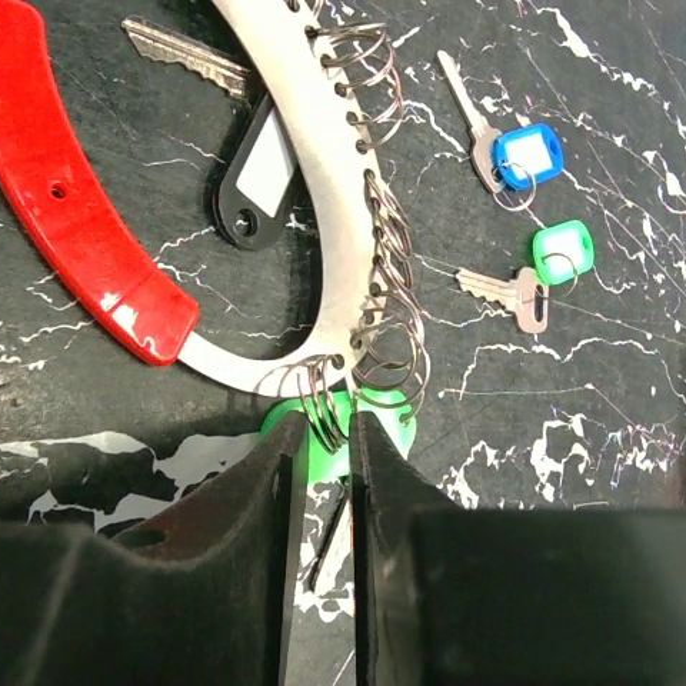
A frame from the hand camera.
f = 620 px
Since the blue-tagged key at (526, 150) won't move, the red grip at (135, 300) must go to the right in the image to meet it.
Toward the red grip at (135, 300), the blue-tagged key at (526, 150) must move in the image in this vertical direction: down.
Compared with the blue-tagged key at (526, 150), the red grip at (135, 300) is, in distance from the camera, closer.
